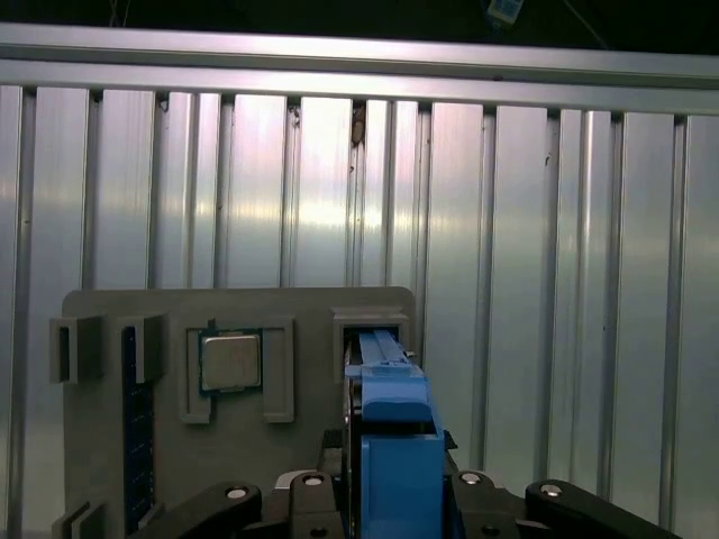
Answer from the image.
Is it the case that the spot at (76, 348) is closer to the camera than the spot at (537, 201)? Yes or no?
Yes.
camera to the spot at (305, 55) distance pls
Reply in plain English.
Roughly 27.0 centimetres.
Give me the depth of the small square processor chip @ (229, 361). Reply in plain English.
About 25.2 centimetres.
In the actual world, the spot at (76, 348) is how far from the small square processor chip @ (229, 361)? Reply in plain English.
8.0 centimetres or so.
